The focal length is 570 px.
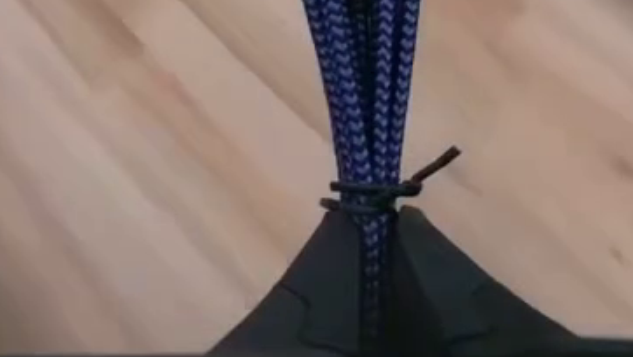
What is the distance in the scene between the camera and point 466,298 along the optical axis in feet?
0.24

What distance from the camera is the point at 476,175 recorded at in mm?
196

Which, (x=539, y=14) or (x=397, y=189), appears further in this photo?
(x=539, y=14)

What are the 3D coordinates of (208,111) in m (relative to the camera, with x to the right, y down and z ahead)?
(-0.040, -0.025, 0.208)

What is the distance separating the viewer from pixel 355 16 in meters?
0.11

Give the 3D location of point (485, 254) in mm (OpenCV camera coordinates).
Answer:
(55, 25, 189)

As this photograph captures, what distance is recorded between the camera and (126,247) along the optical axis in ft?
0.65

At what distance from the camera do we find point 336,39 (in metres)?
0.10

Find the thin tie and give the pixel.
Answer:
(371,191)

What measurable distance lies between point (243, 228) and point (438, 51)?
0.313 feet

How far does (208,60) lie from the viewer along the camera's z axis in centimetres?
21.3

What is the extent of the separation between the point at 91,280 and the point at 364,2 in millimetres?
140

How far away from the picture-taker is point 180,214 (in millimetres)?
198

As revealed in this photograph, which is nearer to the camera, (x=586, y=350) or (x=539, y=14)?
(x=586, y=350)

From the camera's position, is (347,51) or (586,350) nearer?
(586,350)

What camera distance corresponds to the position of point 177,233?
0.20m

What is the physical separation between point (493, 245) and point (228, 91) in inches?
4.25

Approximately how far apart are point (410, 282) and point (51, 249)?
0.524 feet
